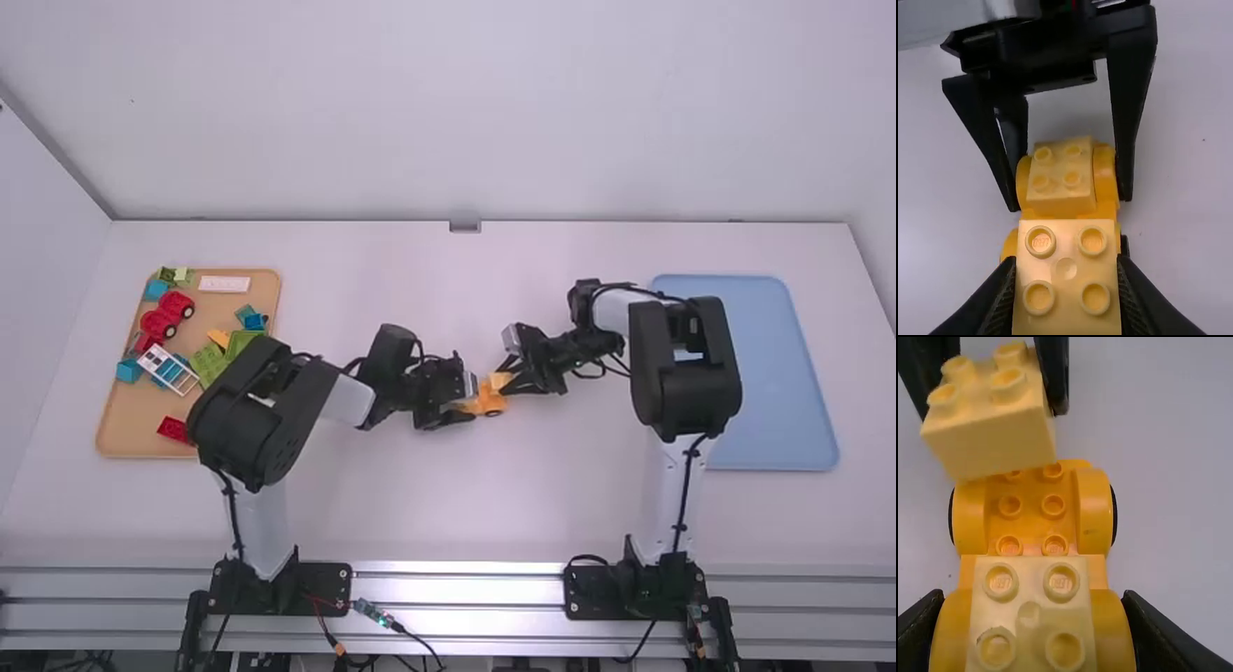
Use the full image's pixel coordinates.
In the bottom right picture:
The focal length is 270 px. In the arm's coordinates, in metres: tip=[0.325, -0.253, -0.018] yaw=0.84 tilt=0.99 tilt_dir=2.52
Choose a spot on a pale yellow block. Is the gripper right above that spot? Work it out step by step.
Pale yellow block: pixel (1030, 613)
Where the gripper would land: (1030, 605)
Gap right in the image ≈ 0.005 m
Gap up in the image ≈ -0.007 m
Image right, in the arm's axes = (cos(yaw), sin(yaw)) = (cos(0.84), sin(0.84)) = (0.667, 0.745)
Image up, in the arm's axes = (-sin(yaw), cos(yaw)) = (-0.745, 0.667)
Move = gap right × image right + gap up × image up = 0.005 × (0.667, 0.745) + (-0.007) × (-0.745, 0.667) = (0.009, -0.001) m
Goal = tip + move = (0.325, -0.253) + (0.009, -0.001) = (0.334, -0.254) m
Length of the move = √(0.009² + (-0.001)²) = 0.009 m
Lined up (within 0.02 m)? 0.009 < 0.02, so yes
